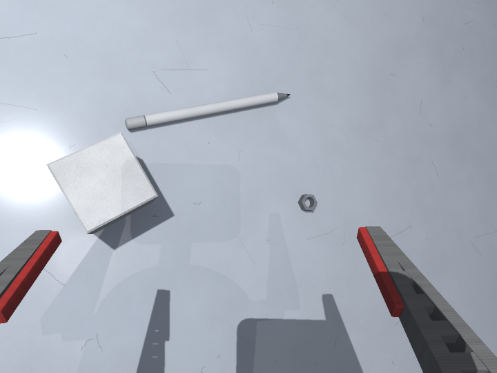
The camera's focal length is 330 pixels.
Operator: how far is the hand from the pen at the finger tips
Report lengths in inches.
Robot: approximately 6.7 in
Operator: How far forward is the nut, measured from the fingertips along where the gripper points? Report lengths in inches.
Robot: approximately 6.0 in
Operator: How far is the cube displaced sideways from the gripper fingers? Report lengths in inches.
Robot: 2.7 in left
